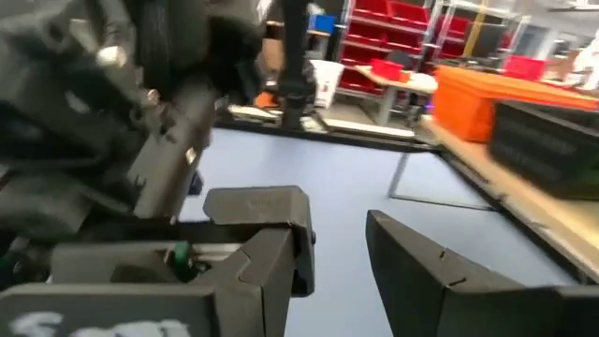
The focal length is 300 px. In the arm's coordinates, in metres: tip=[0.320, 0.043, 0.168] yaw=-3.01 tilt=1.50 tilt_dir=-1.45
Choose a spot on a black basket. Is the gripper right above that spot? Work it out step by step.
Black basket: pixel (544, 144)
Spot straight below the gripper: below the image
Gap right in the image ≈ 0.188 m
Gap up in the image ≈ 0.139 m
Image right, in the arm's axes = (cos(yaw), sin(yaw)) = (cos(-3.01), sin(-3.01)) = (-0.991, -0.131)
Image up, in the arm's axes = (-sin(yaw), cos(yaw)) = (0.131, -0.991)
Move = gap right · image right + gap up · image up = 0.188 · (-0.991, -0.131) + 0.139 · (0.131, -0.991) = (-0.168, -0.162) m
Goal = tip + move = (0.320, 0.043) + (-0.168, -0.162) = (0.152, -0.119) m
Distance to move = √((-0.168)² + (-0.162)²) = 0.233 m
Lined up (within 0.02 m)? 0.233 ≥ 0.02, so no
